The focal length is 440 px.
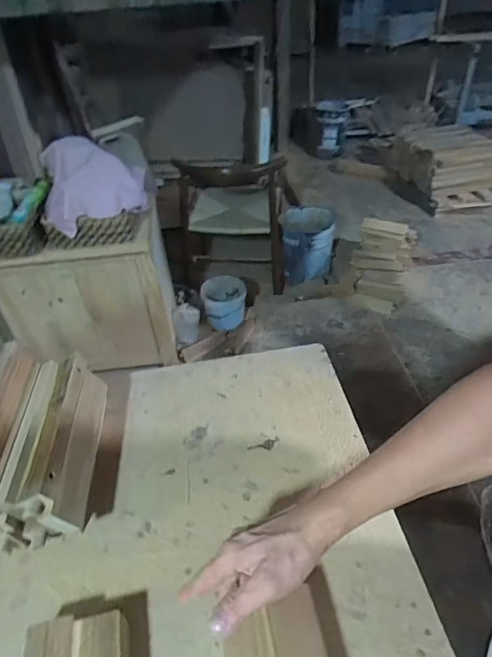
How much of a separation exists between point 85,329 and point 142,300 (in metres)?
0.272

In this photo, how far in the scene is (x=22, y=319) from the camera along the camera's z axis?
5.575 ft

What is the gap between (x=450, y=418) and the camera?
1.297ft

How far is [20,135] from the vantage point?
79.56 inches

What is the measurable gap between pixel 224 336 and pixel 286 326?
11.64 inches

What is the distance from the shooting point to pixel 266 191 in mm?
2325

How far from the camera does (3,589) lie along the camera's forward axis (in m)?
0.505

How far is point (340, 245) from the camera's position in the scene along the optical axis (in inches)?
102.02

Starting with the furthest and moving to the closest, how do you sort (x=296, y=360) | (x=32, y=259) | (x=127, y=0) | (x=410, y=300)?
(x=410, y=300)
(x=127, y=0)
(x=32, y=259)
(x=296, y=360)

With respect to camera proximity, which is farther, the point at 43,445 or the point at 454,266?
the point at 454,266

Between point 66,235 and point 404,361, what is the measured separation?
1.397 metres

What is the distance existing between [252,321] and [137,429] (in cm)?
148.3

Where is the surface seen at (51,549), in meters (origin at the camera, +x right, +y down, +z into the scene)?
(-0.235, 0.267, 0.536)

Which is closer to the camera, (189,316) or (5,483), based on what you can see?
(5,483)

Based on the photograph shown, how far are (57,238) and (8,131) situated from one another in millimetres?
902

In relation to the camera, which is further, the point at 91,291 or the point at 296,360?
the point at 91,291

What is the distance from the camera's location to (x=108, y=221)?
146.5 cm

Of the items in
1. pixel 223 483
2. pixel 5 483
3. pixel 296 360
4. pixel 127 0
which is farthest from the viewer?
pixel 127 0

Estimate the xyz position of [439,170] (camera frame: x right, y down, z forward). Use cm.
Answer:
(114.0, -93.0, 261.2)

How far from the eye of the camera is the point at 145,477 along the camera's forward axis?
1.983 ft

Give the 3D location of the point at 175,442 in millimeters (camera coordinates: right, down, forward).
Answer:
(-103, 167, 646)

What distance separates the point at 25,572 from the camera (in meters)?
0.517

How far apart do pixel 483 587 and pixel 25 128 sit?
246.9 centimetres
